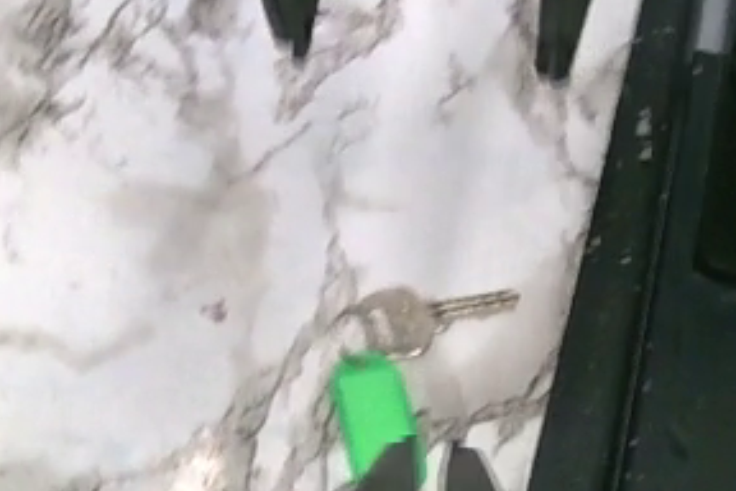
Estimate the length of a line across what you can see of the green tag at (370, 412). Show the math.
True size ≈ 2.2 cm
Endpoints: (337, 422), (408, 401)
Size in pixels = sqrt((408 - 337)^2 + (422 - 401)^2) = 74 px
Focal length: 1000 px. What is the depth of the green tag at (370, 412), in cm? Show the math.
Distance = focal length * true size / size in pixels = 1000 * 2.2 / 74 = 29.7 cm
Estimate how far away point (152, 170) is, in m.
0.332
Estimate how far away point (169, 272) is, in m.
0.316
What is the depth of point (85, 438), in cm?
28.6
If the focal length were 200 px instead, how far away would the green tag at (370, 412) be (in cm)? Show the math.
Distance = focal length * true size / size in pixels = 200 * 2.2 / 74 = 5.9 cm
